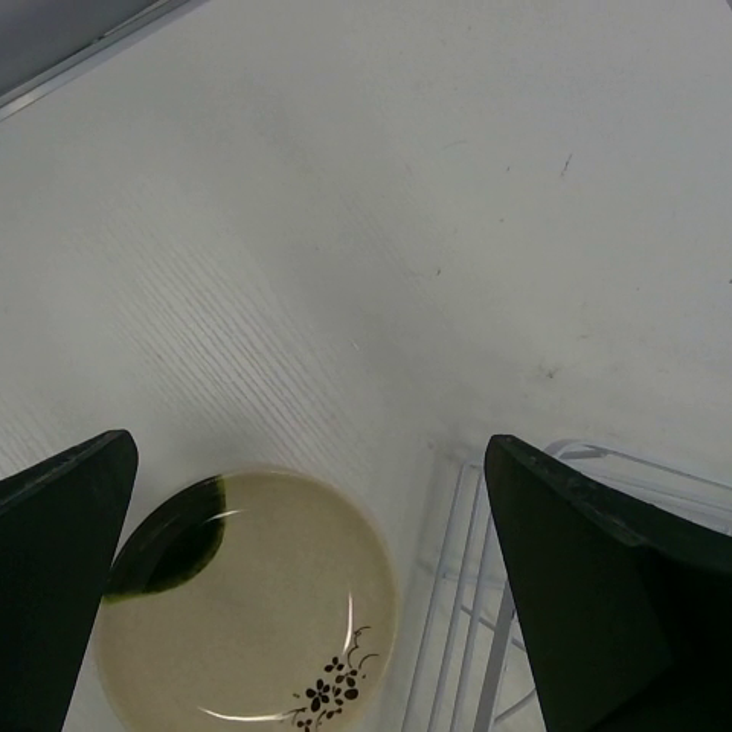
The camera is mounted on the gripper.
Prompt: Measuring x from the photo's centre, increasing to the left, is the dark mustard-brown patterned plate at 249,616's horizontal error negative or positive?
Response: positive

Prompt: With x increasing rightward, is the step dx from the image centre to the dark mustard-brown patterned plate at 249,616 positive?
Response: no

